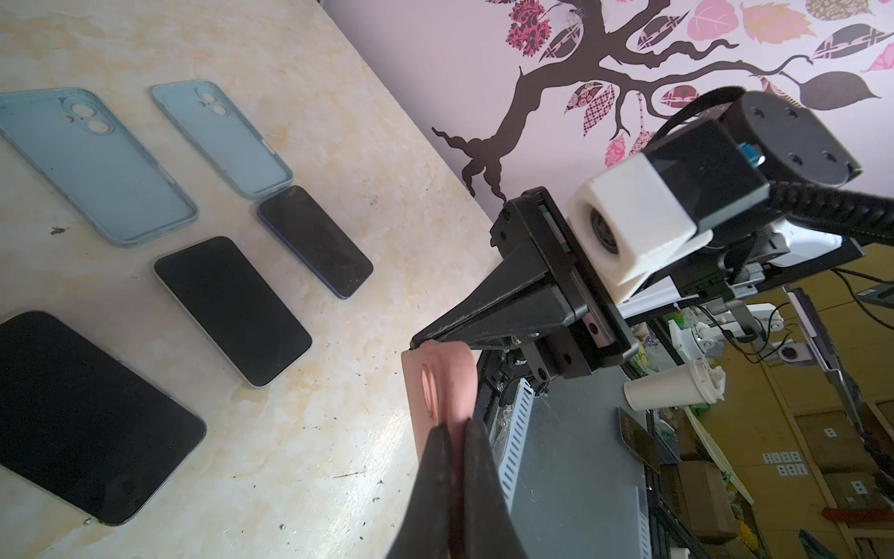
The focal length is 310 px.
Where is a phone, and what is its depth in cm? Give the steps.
Position in the image: (209, 274)
Edge pixels: (186, 248), (286, 367)
Size in the image = √((286 − 186)² + (367 − 248)²) = 155 px
Actual size ≈ 14.5 cm
Depth = focal length × actual size ÷ size in the image = 310 × 14.5 ÷ 155 = 29.0 cm
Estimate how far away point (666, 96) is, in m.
0.589
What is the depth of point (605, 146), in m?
0.662
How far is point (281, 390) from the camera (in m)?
0.311
